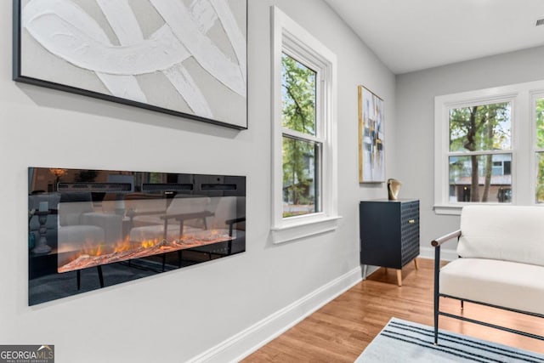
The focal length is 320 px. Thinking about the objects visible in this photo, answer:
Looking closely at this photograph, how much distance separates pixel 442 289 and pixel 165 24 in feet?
7.17

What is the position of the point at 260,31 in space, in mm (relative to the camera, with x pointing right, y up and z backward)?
(-74, 966, -2059)

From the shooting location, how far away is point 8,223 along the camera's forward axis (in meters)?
1.00

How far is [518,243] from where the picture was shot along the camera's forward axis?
2.27 metres

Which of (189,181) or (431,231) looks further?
(431,231)

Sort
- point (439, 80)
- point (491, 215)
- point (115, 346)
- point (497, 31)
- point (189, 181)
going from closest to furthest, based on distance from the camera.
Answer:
point (115, 346) → point (189, 181) → point (491, 215) → point (497, 31) → point (439, 80)

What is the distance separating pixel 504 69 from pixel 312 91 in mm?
2824

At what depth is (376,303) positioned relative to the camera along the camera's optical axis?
2.75m

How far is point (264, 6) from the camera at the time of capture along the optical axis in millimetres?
2096

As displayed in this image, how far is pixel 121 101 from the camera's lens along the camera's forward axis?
50.3 inches

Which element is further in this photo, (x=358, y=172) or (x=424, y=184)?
(x=424, y=184)

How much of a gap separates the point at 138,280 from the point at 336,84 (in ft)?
7.92

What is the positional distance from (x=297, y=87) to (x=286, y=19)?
0.54 metres

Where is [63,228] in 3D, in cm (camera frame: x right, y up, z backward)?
(-74, -16, -113)

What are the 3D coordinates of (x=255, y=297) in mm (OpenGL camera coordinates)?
(-104, -732, -2014)

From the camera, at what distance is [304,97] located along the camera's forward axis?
2.74 metres

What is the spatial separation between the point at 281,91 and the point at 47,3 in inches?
59.7

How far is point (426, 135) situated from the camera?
4.50 metres

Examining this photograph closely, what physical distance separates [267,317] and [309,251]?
2.22 ft

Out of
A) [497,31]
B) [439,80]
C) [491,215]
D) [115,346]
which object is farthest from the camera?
[439,80]

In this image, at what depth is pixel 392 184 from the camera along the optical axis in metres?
3.67

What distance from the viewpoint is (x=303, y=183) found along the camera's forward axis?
2693mm

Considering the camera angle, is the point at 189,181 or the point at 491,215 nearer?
the point at 189,181
